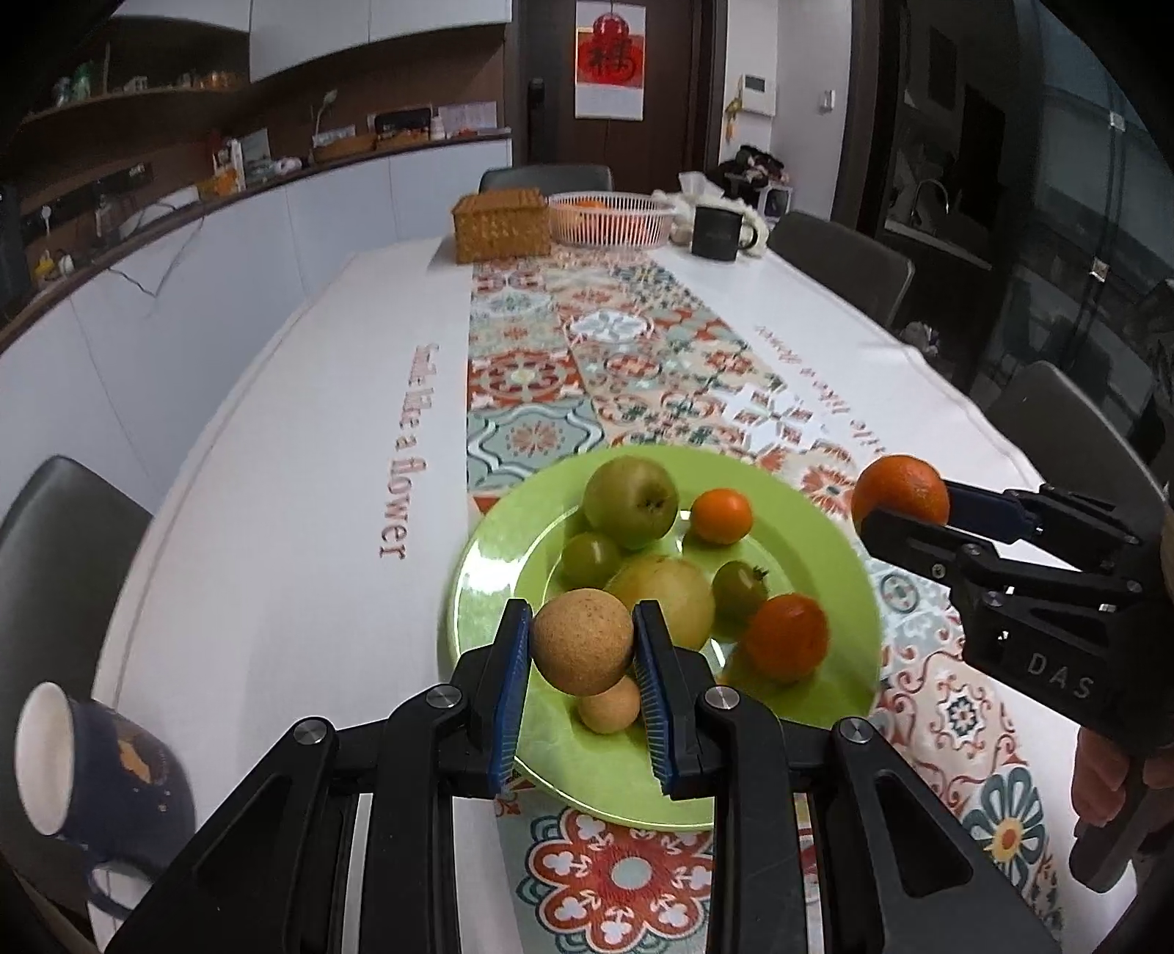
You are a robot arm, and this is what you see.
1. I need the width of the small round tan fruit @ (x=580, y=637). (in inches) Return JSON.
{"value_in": 1.0}
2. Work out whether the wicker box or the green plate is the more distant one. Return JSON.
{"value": "wicker box"}
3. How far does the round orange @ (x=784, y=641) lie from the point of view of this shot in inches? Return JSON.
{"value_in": 6.7}
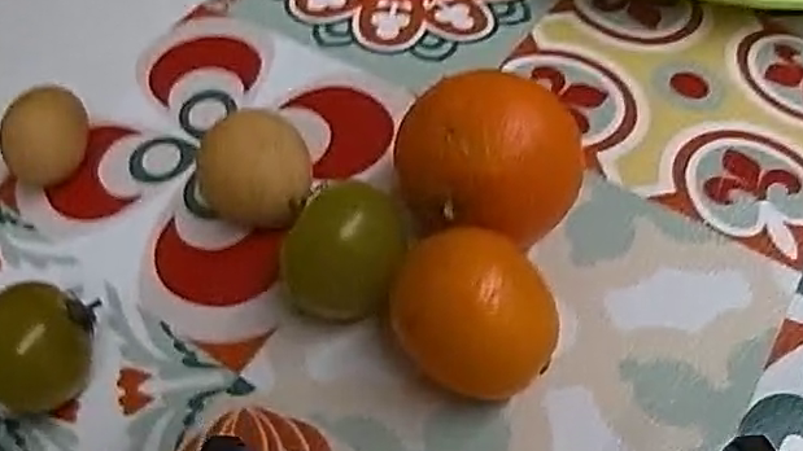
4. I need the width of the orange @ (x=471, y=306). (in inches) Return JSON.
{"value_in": 1.2}
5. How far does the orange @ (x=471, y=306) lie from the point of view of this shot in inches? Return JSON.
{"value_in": 5.9}
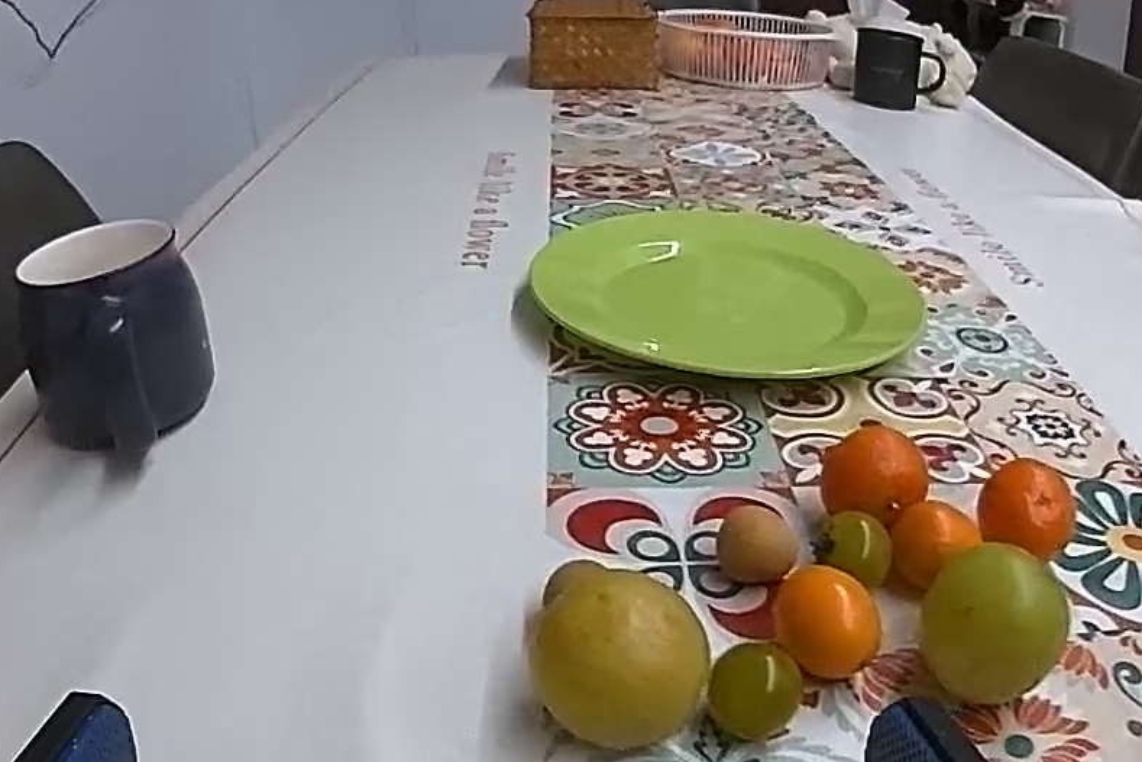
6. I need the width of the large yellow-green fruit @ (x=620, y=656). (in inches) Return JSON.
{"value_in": 2.0}
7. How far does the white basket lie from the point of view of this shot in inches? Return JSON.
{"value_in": 39.9}
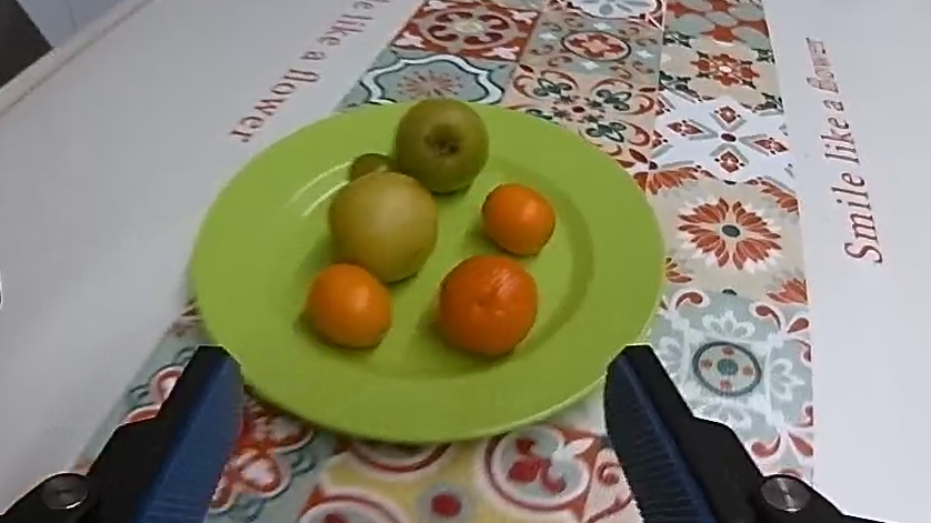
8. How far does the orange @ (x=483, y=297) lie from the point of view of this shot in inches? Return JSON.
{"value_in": 10.3}
